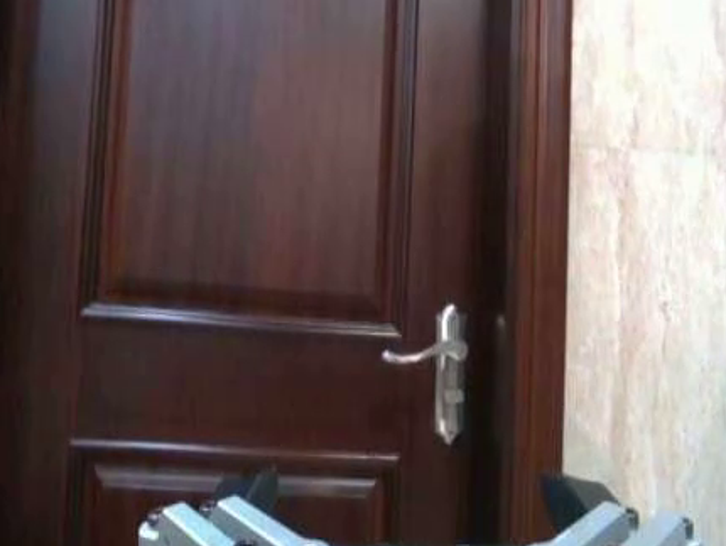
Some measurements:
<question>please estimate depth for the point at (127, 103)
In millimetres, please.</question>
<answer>776 millimeters</answer>
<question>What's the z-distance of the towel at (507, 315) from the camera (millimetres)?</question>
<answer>No towel in view, so I can't say.</answer>
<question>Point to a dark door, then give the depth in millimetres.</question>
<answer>(257, 227), 781 millimeters</answer>
